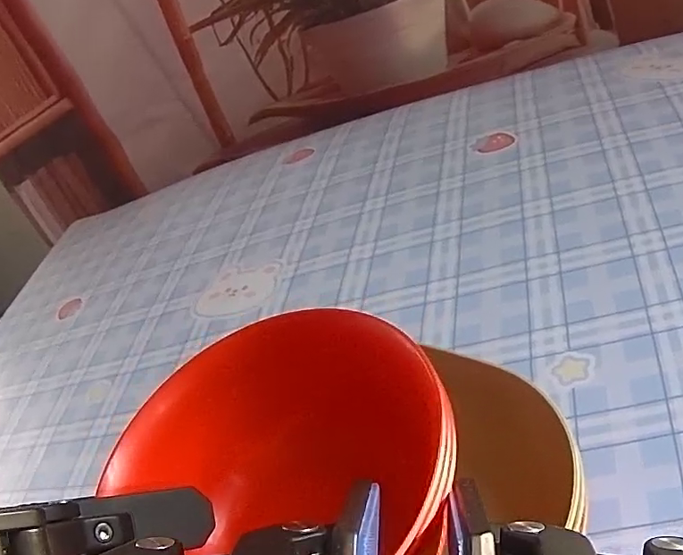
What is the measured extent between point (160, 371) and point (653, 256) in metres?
0.28

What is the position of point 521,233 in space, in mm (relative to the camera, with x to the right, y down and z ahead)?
(94, -24, 342)

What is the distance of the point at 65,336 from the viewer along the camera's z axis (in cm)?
49.5

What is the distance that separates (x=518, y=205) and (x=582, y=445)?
0.557 ft

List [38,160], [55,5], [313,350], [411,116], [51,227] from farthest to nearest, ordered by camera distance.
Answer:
[51,227] > [38,160] > [55,5] > [411,116] > [313,350]

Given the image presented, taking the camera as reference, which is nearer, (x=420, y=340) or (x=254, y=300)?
(x=420, y=340)

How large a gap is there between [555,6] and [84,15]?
1.591 ft

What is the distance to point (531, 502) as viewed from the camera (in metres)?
0.17

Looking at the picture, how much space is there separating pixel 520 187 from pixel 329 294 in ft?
0.41

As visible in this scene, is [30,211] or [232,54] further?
[30,211]

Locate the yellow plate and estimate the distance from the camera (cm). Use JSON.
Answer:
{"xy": [516, 440], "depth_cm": 18.1}

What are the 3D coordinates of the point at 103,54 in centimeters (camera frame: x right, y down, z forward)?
(-26.4, -24.6, 67.6)

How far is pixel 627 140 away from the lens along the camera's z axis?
14.44 inches

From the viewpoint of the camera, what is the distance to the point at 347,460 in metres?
0.20

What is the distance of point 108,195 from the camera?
78.6cm

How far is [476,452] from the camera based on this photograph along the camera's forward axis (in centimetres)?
18.2

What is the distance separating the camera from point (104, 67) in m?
0.69

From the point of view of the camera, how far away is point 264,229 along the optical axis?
18.67 inches
